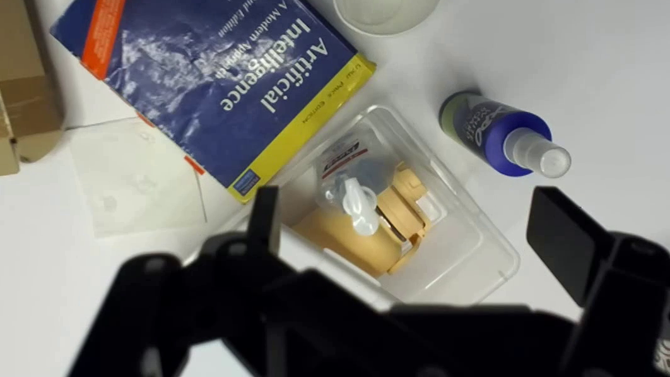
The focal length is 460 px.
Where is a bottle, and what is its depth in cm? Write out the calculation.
Pixel: (504, 132)
Opposite edges: (494, 168), (515, 108)
Size in the image = sqrt((515 - 494)**2 + (168 - 108)**2) = 64 px
Real size ~ 4.5 cm
Depth = focal length * real size / size in the image = 460 * 4.5 / 64 = 32.3 cm
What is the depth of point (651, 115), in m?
0.48
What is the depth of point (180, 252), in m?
0.52
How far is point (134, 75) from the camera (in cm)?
42.5
